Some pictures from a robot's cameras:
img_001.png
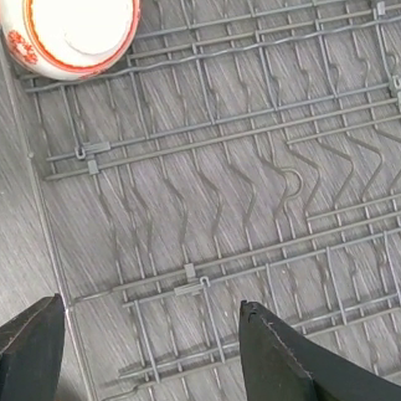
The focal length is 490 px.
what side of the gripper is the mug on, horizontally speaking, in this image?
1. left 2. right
1
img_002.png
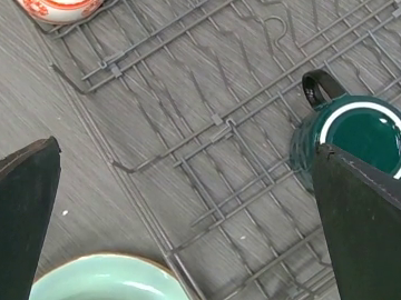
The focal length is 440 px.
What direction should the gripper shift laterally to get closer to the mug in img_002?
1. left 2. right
2
